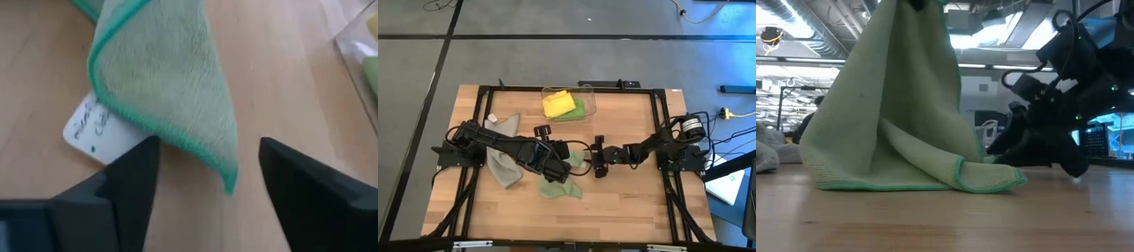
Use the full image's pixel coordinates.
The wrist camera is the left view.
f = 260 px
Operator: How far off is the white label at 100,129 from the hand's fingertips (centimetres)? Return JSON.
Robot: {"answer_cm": 4.6}
